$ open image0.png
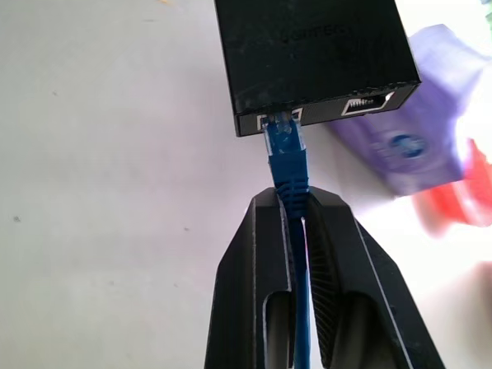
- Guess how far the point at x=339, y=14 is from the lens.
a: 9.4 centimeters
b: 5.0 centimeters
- a: 9.4 centimeters
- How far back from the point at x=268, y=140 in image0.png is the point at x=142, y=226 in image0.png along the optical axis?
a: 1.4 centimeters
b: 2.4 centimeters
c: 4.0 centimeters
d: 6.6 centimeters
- d: 6.6 centimeters
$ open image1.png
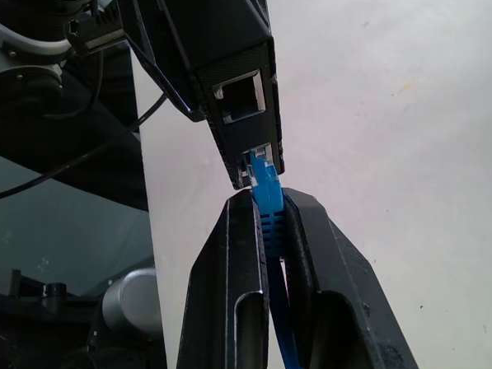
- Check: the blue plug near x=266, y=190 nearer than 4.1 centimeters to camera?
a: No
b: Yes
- a: No
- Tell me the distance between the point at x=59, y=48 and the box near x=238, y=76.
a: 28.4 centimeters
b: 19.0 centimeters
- b: 19.0 centimeters
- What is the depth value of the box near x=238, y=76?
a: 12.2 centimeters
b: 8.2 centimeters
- b: 8.2 centimeters
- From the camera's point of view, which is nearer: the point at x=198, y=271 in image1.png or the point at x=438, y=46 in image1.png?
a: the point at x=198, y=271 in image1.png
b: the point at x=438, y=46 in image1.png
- a: the point at x=198, y=271 in image1.png
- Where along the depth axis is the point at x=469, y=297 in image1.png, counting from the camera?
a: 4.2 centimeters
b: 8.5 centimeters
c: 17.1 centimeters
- c: 17.1 centimeters
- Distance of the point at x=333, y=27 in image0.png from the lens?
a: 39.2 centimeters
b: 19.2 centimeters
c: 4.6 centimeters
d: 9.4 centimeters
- d: 9.4 centimeters
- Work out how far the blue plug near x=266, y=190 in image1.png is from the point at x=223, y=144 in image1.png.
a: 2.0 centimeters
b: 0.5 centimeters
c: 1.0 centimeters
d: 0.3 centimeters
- a: 2.0 centimeters
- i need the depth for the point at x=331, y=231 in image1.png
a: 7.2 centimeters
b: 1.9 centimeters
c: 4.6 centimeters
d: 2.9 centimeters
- a: 7.2 centimeters
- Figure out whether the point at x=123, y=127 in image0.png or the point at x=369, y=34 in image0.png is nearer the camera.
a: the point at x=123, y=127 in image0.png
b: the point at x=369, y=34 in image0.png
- b: the point at x=369, y=34 in image0.png
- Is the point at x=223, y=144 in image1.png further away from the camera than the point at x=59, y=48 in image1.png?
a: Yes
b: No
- b: No
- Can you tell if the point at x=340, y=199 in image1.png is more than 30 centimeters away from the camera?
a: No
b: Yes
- a: No
